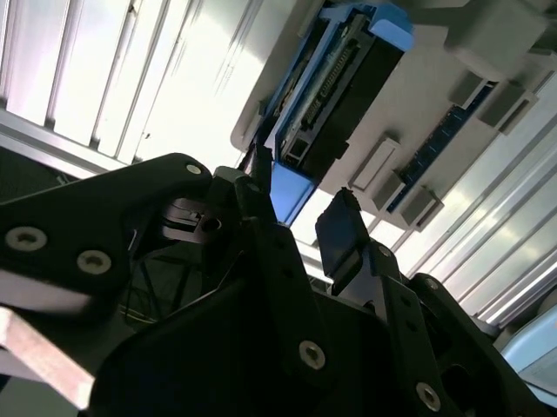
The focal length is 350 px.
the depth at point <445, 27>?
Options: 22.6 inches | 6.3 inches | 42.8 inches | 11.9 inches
6.3 inches
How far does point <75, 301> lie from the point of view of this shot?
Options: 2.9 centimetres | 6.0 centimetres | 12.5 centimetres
6.0 centimetres
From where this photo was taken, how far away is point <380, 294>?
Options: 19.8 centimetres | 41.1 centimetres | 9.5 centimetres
9.5 centimetres
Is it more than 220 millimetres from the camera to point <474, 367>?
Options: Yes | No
No
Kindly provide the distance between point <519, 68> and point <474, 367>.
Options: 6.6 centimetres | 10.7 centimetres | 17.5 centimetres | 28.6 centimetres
28.6 centimetres
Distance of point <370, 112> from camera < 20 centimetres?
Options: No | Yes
No
